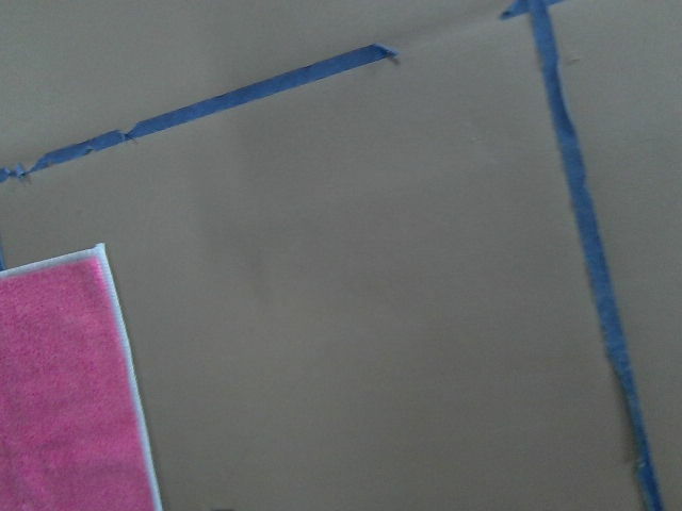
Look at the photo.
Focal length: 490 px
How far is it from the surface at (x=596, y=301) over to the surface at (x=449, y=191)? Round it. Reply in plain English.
It comes to 4 inches.
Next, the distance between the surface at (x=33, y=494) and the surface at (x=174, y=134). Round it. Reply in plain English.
Approximately 11 inches.
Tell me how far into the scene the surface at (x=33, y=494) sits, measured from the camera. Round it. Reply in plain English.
About 14 inches.
